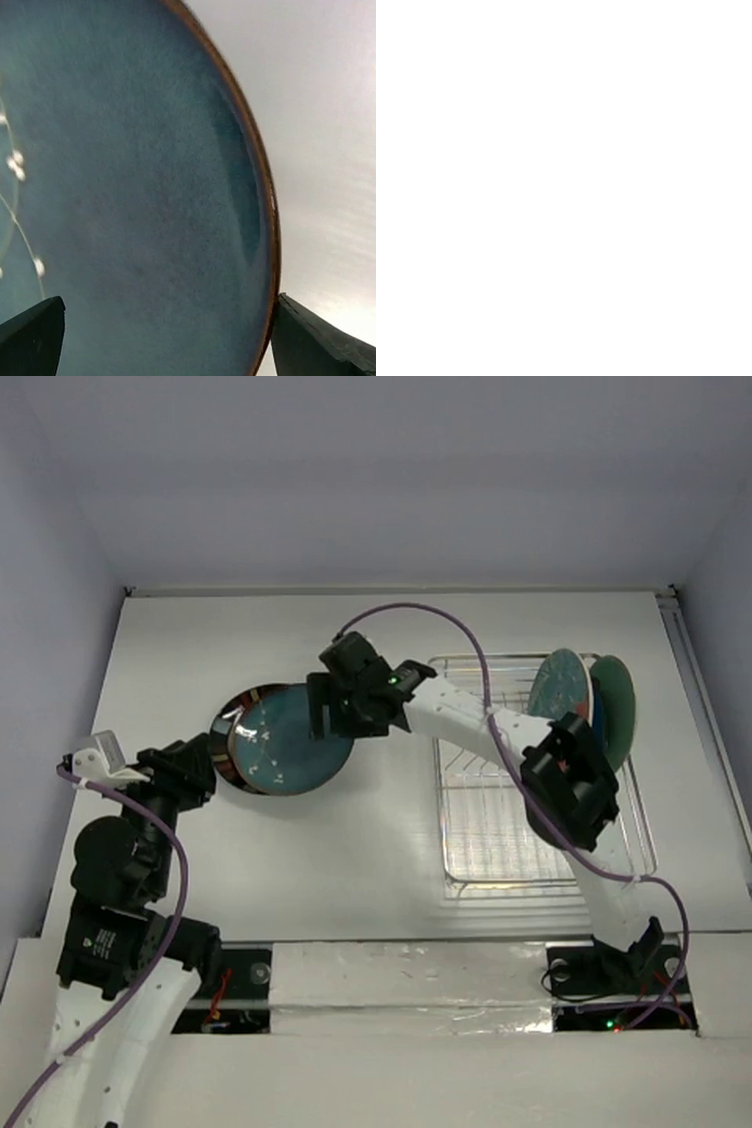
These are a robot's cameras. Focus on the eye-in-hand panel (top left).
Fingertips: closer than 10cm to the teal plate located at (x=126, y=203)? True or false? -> true
